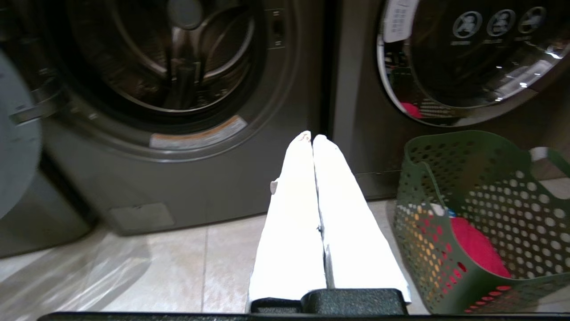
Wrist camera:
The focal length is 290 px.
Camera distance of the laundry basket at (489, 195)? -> 760mm
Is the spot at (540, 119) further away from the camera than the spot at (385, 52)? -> Yes
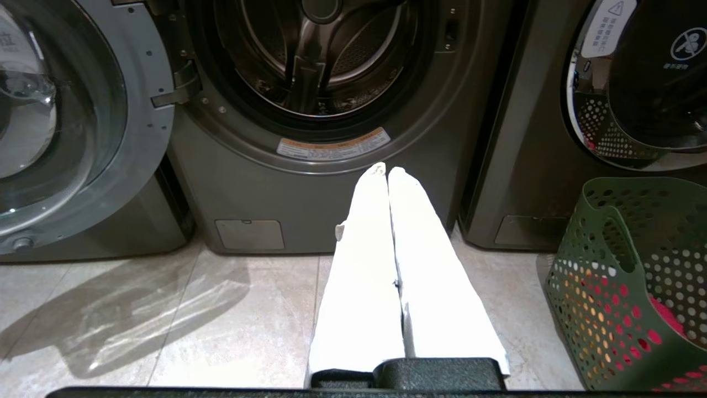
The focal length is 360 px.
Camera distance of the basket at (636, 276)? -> 548mm
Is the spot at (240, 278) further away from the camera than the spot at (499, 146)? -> Yes
